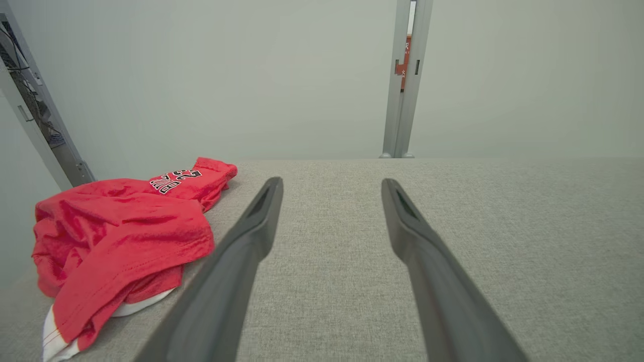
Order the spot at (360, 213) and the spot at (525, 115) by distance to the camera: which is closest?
spot at (360, 213)
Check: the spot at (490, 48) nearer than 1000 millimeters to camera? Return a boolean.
True
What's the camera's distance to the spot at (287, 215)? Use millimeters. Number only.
290
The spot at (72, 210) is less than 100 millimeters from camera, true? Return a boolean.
False
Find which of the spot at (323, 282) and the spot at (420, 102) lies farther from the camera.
spot at (420, 102)
